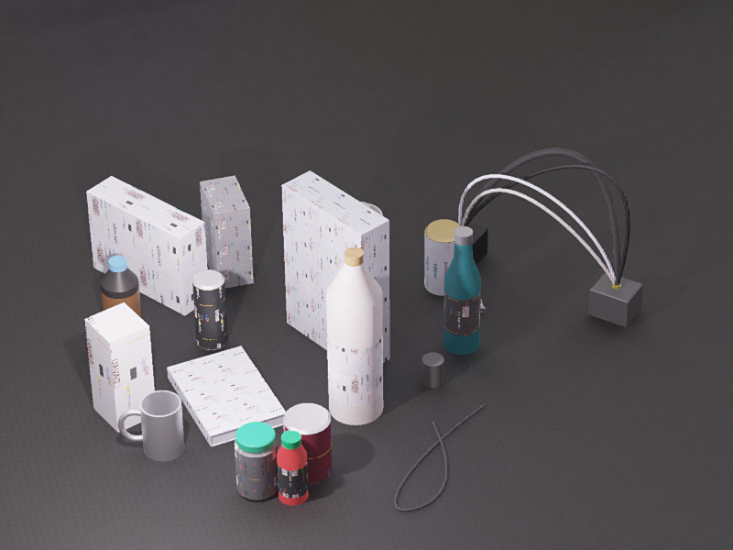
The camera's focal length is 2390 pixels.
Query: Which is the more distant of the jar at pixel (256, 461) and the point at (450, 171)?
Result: The point at (450, 171), I'd say.
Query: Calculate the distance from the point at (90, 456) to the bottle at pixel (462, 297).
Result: Close to 0.66 meters.
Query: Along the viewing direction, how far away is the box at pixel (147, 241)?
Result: Around 4.04 meters.
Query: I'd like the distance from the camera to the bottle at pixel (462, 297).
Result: I'd estimate 3.91 meters.
